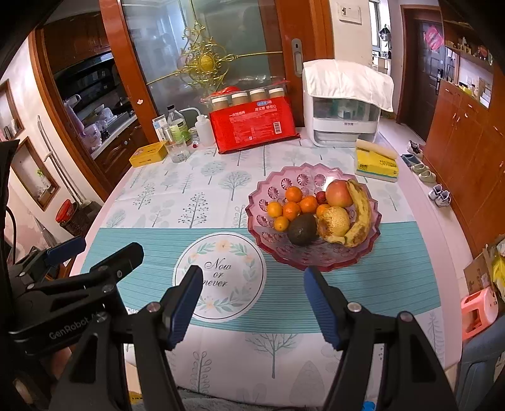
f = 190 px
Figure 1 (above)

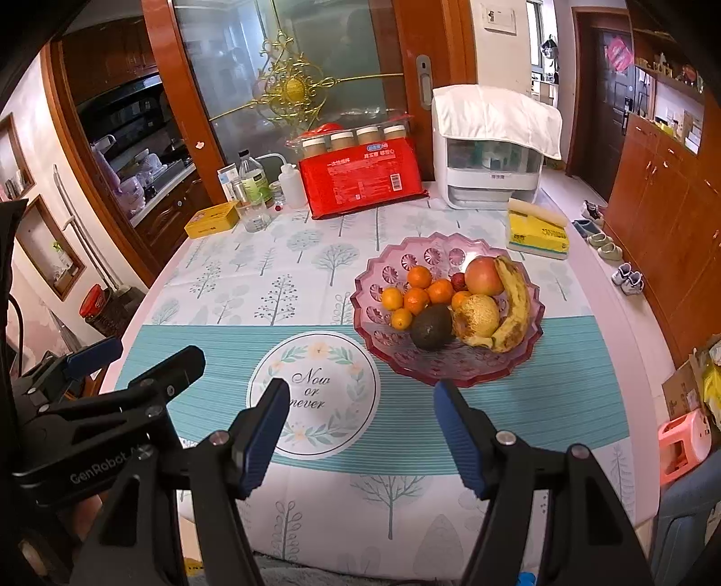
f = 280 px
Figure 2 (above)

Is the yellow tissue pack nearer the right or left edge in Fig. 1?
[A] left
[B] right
A
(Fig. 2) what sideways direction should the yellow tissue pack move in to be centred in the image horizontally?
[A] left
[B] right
B
